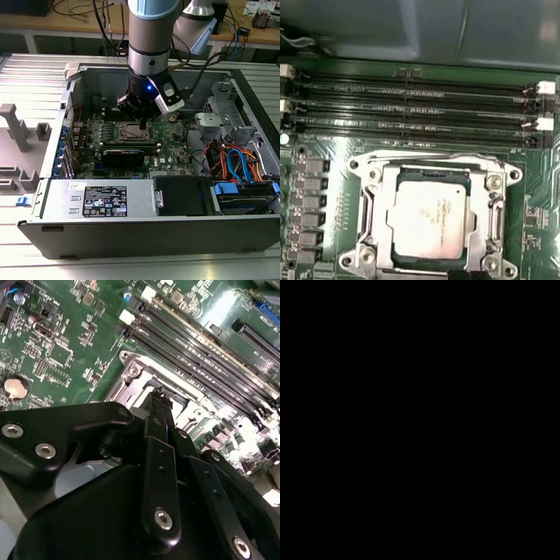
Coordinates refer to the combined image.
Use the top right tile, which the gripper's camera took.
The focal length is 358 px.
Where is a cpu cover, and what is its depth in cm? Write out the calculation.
Position in the image: (494, 215)
Edge pixels: (361, 213), (503, 220)
Apparent span = √((503 - 361)² + (220 - 213)²) = 142 px
True span ≈ 8.1 cm
Depth = focal length × true span / apparent span = 358 × 8.1 / 142 = 20.4 cm
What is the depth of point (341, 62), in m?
0.215
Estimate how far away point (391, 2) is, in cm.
14.8
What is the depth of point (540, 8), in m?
0.139
